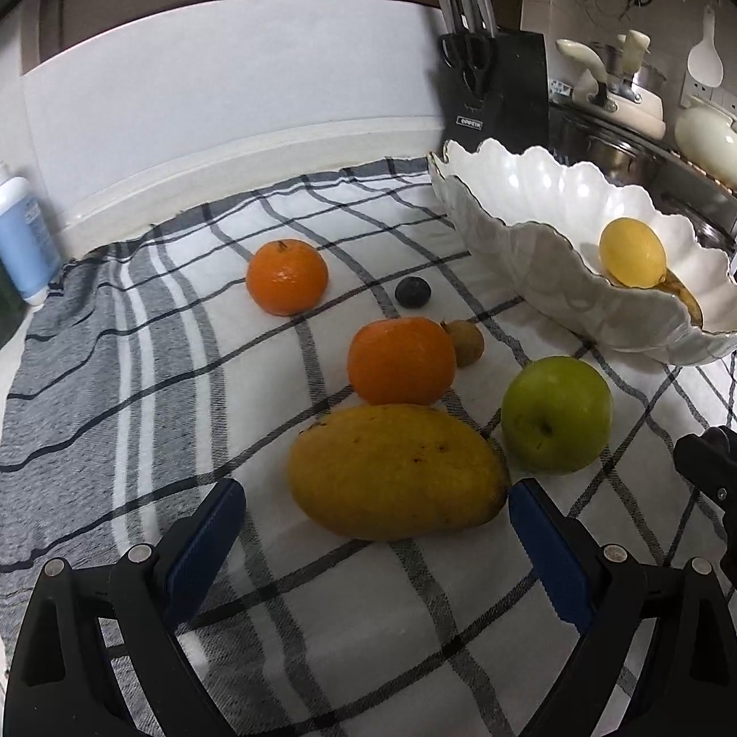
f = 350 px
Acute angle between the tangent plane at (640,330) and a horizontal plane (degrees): 66
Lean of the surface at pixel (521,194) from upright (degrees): 46
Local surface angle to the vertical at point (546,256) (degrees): 18
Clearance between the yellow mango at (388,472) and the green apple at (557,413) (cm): 1.5
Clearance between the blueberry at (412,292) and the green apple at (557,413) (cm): 8.6
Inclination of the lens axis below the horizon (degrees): 49
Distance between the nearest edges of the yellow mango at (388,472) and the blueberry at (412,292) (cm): 9.3
